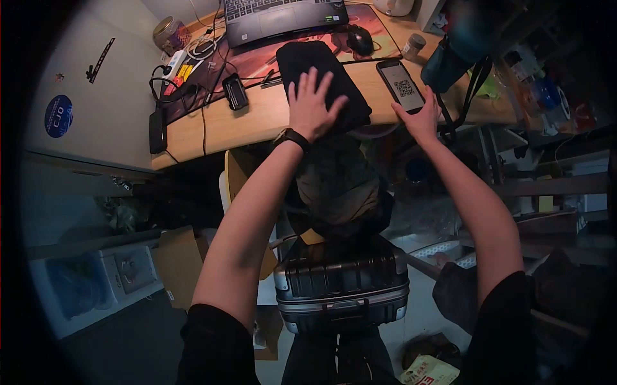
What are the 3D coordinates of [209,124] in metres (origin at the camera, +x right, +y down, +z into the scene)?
(-0.303, -0.177, 0.444)

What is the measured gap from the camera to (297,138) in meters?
0.345

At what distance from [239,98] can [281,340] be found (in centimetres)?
129.8

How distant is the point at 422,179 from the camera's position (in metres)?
1.050

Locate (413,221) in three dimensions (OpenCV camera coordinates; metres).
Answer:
(0.560, 0.191, 1.115)

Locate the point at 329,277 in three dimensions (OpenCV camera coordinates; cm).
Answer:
(2.0, 24.7, 52.2)

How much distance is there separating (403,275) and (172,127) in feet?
2.747

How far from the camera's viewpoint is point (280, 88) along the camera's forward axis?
0.455 metres

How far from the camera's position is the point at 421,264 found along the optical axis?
2.130 ft

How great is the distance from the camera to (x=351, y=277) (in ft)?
1.698

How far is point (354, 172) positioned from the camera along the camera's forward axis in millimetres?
565

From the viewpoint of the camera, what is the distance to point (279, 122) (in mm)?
466

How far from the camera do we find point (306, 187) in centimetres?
57.6

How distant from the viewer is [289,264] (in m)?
0.571

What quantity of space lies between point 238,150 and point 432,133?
61.0cm
